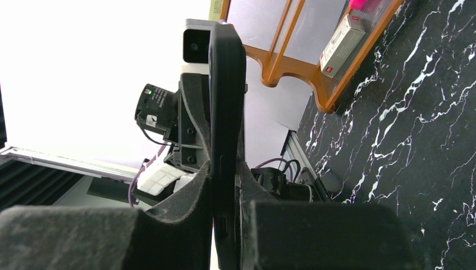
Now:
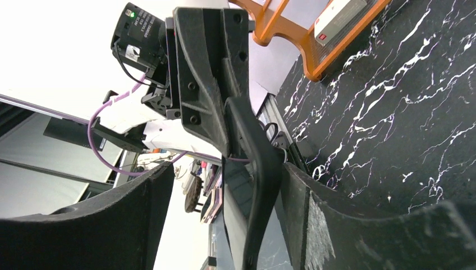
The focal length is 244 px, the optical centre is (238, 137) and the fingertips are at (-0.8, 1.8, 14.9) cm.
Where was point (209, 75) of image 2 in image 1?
[202, 119]
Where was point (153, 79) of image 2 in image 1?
[169, 139]
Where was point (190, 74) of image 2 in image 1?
[189, 120]
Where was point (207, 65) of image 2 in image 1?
[202, 111]
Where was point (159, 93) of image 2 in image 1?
[174, 150]
